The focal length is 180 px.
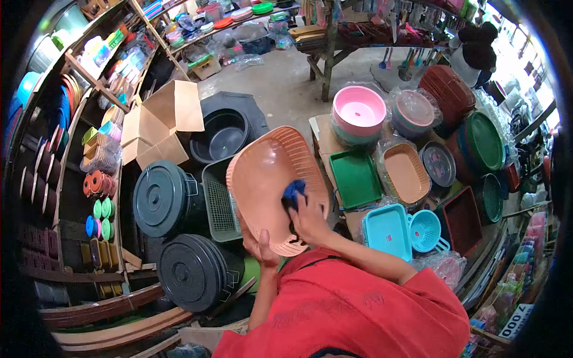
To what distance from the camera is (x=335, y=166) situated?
1.06 metres

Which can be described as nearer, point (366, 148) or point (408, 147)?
point (408, 147)

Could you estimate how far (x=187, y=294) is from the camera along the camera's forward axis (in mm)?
832

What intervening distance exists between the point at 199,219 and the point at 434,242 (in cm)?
149.7

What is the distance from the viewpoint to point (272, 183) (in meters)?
0.48

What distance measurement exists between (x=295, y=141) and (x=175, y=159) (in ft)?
4.09

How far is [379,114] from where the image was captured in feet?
3.09

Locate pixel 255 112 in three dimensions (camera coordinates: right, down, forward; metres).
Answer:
(-0.327, -0.670, 1.904)

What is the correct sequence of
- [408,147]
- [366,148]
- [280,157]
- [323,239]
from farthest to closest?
[366,148] > [408,147] > [280,157] > [323,239]

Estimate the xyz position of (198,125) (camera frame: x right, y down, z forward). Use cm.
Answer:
(-74.2, -41.4, 141.7)

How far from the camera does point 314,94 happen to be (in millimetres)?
1969

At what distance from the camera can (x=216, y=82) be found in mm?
2308

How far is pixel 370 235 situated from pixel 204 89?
8.787 feet

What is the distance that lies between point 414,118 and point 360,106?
34.3 centimetres

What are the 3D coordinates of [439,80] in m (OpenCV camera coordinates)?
(1.130, -0.687, 0.851)

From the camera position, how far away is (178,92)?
4.596 ft

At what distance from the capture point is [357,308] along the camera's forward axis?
0.711 feet

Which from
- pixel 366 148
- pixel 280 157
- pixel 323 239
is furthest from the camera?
pixel 366 148

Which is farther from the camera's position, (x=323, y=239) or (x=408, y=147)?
(x=408, y=147)

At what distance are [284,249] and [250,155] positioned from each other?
0.838 feet

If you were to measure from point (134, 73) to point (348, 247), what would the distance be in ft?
10.45

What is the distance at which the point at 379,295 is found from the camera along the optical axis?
0.757 ft
